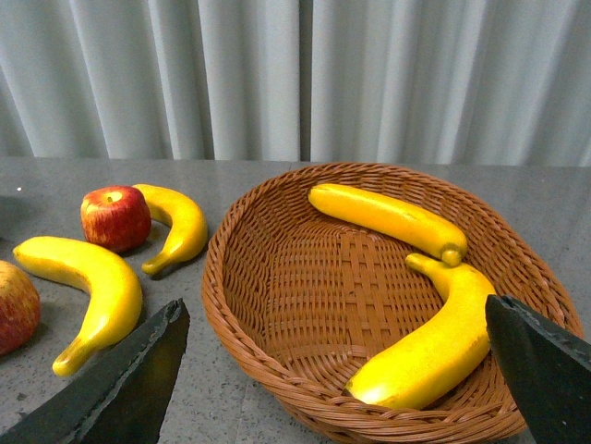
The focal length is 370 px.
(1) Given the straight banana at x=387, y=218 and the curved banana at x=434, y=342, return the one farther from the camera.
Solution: the straight banana
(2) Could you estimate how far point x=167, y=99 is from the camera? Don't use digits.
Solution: sixty-one centimetres
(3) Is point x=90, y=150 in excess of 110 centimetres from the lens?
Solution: no
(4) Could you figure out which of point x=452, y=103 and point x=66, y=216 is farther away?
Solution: point x=452, y=103
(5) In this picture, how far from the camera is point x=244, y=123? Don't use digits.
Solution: sixty-four centimetres
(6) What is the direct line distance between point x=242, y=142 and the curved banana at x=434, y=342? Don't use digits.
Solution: fifty-one centimetres
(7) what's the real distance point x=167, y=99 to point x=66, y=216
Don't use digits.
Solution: twenty-six centimetres
